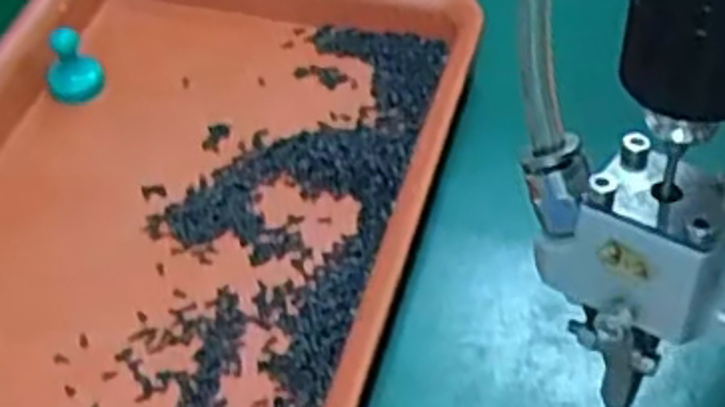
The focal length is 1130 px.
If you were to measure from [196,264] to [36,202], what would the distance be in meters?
0.06

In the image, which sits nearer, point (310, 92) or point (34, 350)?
point (34, 350)

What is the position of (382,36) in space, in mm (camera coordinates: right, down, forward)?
(7, -61, 412)

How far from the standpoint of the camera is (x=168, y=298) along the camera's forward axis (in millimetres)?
334

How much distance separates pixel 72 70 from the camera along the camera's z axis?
39.5cm

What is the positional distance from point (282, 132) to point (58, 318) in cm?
9.8

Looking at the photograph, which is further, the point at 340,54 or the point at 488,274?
the point at 340,54

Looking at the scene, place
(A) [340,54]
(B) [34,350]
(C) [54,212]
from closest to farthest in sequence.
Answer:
(B) [34,350] < (C) [54,212] < (A) [340,54]

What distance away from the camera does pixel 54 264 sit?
0.35m

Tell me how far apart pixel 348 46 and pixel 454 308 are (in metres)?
0.12

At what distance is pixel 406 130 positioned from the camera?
0.38 metres

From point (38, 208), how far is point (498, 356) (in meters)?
0.15

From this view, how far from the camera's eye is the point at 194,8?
42.9 centimetres

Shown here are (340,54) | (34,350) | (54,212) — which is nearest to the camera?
(34,350)

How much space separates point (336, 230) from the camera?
353 mm

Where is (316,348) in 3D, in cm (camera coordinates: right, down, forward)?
(-1.3, 4.1, 31.9)

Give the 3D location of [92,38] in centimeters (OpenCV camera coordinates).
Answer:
(-9.9, -6.0, 42.0)

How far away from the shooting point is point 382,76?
400 mm

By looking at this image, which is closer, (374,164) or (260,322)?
(260,322)

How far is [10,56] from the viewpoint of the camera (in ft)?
1.30

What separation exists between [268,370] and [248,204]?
63mm

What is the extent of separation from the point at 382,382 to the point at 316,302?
3.4 centimetres

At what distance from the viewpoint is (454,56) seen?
0.39 metres
